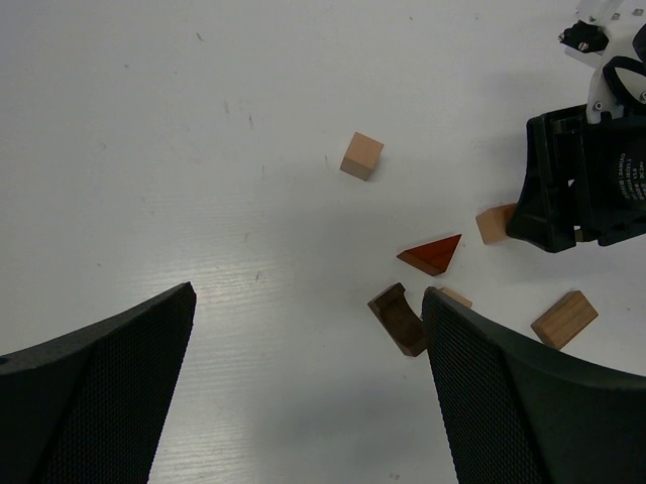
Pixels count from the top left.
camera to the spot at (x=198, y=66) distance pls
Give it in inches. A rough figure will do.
16 in, roughly.
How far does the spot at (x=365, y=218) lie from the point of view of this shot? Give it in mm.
About 391 mm.
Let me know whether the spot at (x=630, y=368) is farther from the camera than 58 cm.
no
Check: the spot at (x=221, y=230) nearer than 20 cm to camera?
no
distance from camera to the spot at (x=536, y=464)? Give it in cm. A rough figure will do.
The depth is 7 cm.
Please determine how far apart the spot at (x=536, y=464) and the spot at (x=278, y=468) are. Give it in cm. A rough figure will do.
Looks like 31 cm.
